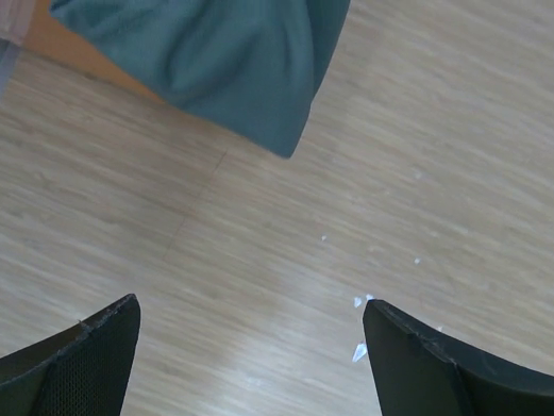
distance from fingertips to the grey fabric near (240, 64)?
About 11 cm from the grey fabric near (240, 64).
